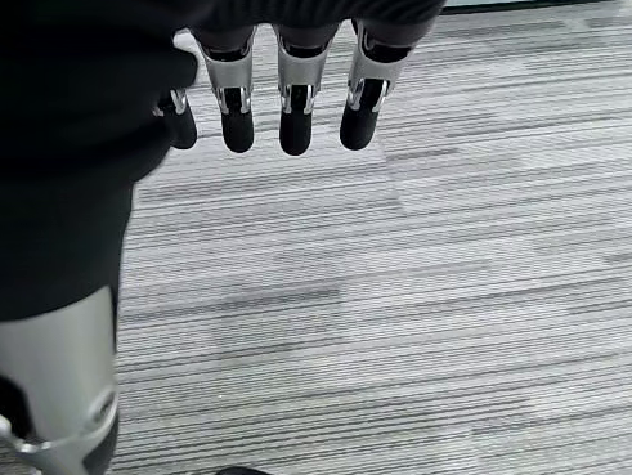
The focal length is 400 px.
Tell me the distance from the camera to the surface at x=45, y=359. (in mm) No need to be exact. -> 58
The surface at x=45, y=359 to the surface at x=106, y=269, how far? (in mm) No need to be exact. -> 16
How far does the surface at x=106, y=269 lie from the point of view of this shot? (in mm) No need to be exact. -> 64
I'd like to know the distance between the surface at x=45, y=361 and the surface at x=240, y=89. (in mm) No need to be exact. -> 123
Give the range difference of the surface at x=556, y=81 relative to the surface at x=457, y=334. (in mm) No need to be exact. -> 216
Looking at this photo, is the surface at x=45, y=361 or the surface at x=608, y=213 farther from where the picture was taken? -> surface at x=608, y=213
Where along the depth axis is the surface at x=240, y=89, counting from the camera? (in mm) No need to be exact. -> 154
